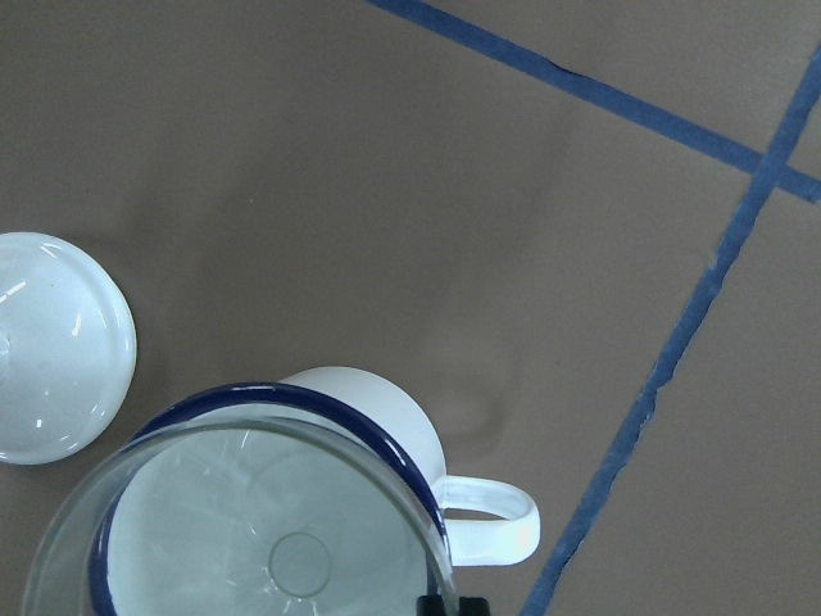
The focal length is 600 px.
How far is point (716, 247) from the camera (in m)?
0.250
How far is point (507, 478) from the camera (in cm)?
26.3
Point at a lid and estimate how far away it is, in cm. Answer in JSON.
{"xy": [67, 324], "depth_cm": 26.7}
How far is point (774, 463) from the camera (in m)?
0.251
